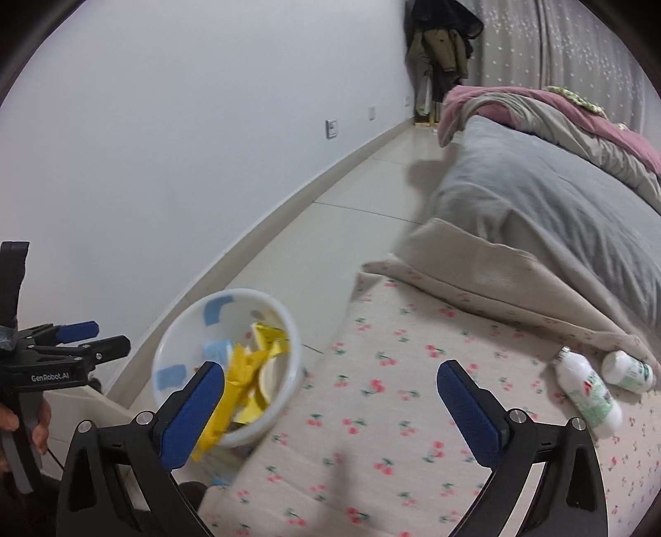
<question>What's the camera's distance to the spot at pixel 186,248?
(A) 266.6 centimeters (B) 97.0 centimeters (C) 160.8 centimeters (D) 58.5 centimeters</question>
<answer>(D) 58.5 centimeters</answer>
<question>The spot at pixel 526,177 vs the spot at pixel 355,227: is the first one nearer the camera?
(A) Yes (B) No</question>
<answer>(A) Yes</answer>
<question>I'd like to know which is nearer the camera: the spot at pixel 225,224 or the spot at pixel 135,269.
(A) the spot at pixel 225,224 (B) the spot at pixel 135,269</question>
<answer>(B) the spot at pixel 135,269</answer>
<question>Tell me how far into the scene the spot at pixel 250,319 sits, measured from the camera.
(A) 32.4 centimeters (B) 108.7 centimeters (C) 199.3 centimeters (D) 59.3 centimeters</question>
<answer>(A) 32.4 centimeters</answer>
